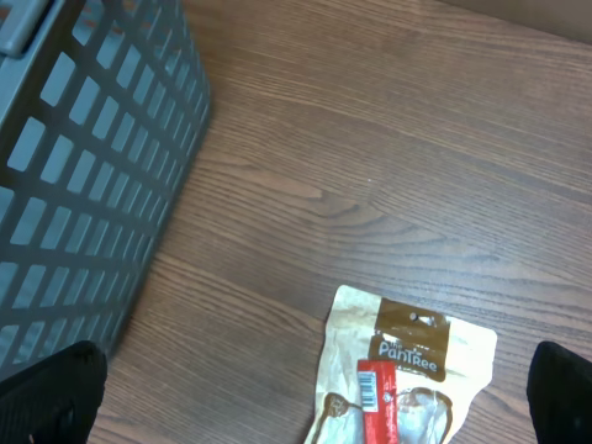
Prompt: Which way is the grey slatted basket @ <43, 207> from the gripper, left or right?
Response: left

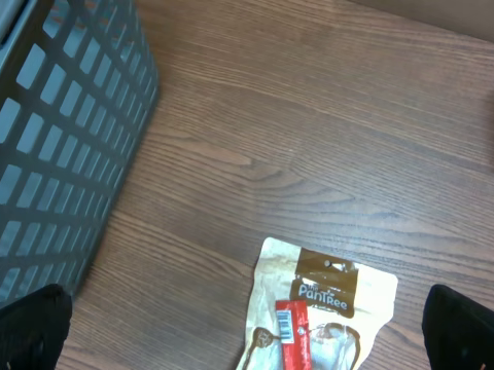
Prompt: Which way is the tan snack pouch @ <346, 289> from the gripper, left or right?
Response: right

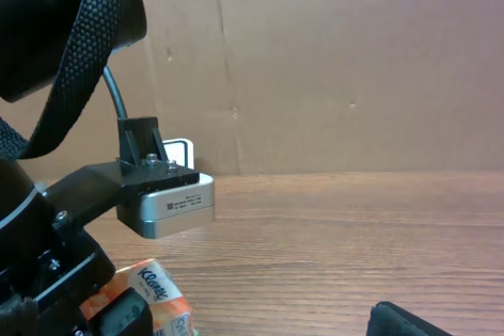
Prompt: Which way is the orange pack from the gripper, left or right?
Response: left

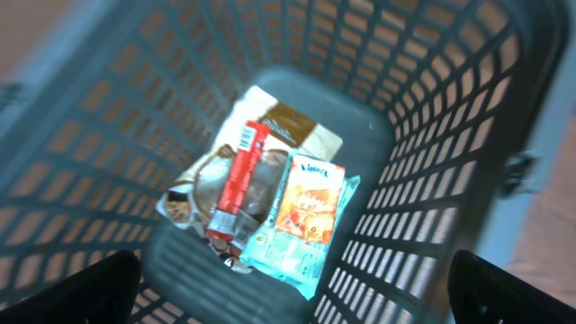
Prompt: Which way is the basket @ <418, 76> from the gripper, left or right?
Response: right

